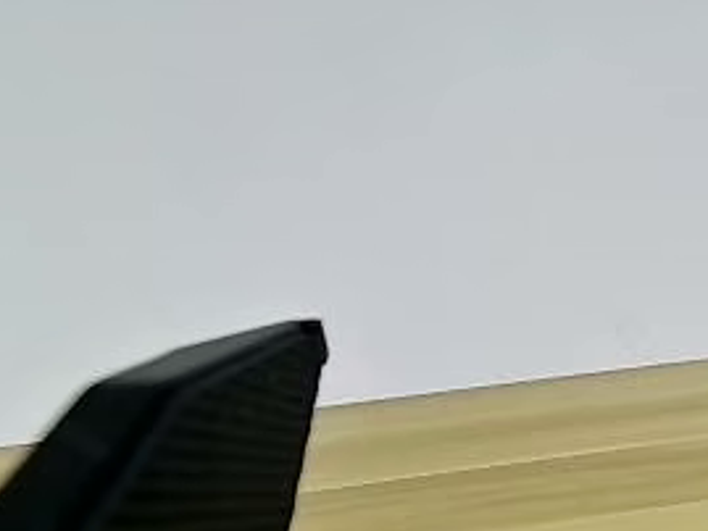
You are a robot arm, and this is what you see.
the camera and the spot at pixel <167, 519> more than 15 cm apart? No
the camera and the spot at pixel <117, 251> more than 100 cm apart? No
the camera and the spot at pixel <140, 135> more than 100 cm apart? No
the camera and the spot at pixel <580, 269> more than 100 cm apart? No
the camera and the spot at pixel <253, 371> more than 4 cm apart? Yes
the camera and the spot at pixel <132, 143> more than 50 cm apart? Yes
